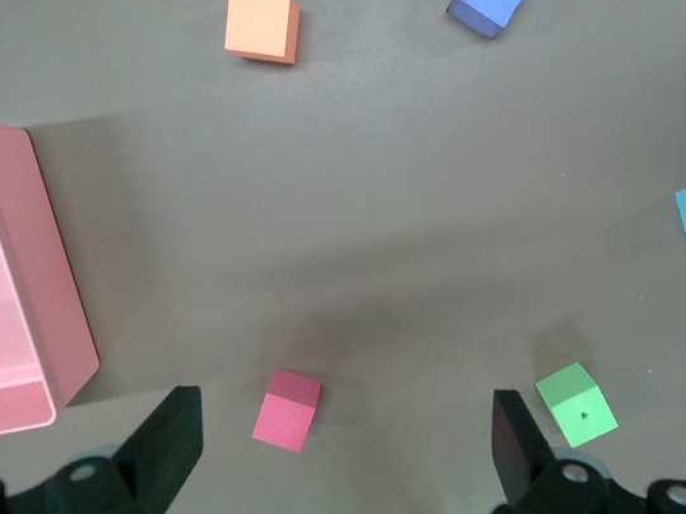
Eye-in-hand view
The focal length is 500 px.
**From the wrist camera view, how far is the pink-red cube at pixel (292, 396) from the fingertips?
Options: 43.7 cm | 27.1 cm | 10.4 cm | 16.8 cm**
43.7 cm

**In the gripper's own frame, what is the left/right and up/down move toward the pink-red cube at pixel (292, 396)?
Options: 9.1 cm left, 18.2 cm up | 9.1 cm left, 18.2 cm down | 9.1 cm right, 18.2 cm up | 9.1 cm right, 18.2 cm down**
9.1 cm left, 18.2 cm down

